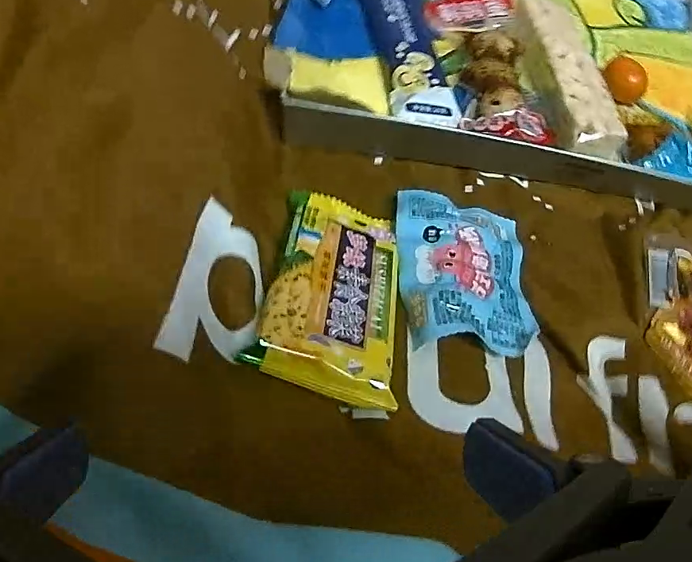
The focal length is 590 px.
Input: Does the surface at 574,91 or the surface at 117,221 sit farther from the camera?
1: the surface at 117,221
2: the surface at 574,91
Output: 2
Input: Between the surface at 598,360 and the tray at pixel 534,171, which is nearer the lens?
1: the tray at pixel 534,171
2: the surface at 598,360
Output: 2
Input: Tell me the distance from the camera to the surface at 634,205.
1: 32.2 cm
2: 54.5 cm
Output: 1
